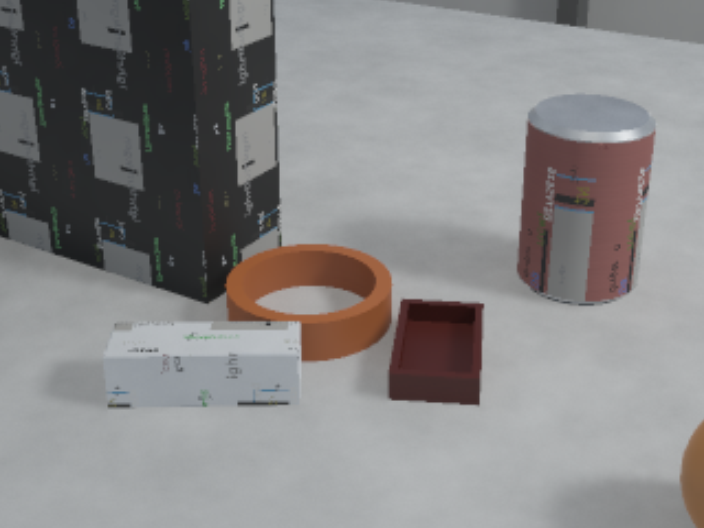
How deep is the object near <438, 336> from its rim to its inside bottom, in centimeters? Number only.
1.1
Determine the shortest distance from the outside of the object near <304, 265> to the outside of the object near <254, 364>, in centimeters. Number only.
0.8
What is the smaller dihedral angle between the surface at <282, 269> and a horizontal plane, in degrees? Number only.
90
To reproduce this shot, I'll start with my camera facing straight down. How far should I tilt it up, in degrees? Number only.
62
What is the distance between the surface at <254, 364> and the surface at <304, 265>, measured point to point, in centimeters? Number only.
12.8
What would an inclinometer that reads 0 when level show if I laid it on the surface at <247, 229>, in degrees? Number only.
90
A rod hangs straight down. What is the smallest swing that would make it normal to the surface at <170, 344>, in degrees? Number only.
1
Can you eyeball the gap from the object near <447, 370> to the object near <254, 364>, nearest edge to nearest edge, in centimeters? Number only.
4.5
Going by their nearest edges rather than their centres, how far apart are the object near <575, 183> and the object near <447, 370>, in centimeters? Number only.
5.0
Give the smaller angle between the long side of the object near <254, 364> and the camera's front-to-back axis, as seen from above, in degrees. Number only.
89
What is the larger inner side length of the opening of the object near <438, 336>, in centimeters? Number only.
6.8
